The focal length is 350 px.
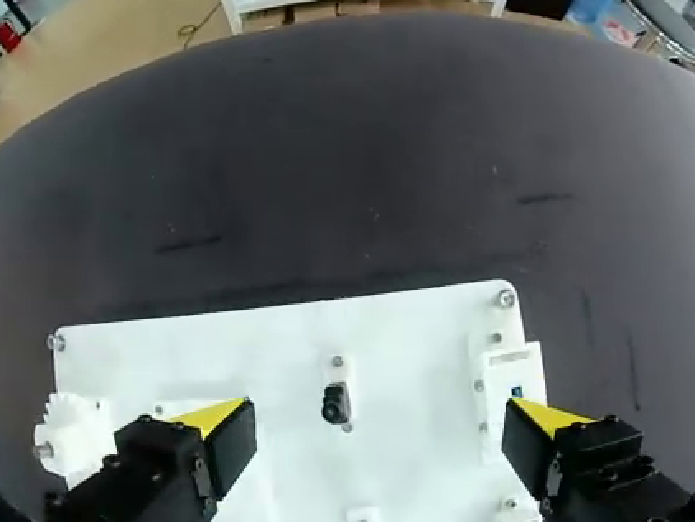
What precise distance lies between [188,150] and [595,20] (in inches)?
66.70

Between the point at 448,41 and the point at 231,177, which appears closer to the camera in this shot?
the point at 231,177

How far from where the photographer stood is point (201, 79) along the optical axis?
0.733 ft

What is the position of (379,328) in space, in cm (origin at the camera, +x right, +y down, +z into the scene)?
(1.5, 3.2, 16.3)

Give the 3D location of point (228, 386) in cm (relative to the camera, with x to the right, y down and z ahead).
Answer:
(-6.1, 6.1, 16.0)

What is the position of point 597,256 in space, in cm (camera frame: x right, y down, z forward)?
(14.9, -0.5, 17.2)

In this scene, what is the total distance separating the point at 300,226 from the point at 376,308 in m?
0.061

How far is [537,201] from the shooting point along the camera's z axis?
0.600 ft

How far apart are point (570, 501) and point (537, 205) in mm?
170

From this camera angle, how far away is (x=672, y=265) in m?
0.166

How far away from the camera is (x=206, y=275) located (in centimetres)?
18.4

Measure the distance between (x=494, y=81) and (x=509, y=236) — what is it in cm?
11.9

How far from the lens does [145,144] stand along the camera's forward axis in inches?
8.34

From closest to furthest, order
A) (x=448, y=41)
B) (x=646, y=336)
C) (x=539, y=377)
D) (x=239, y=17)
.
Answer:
(x=539, y=377) → (x=646, y=336) → (x=448, y=41) → (x=239, y=17)

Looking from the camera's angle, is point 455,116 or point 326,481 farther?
point 455,116

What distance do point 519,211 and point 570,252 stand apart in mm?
40

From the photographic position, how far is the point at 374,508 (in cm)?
14.0

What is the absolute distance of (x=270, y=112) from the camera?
0.209 metres

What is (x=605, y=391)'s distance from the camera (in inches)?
5.96

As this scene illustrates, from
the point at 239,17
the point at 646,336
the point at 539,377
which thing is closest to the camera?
the point at 539,377

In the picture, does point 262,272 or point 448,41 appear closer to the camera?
point 262,272

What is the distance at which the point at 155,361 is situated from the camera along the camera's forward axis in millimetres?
166

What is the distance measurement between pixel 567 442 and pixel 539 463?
0.046 feet
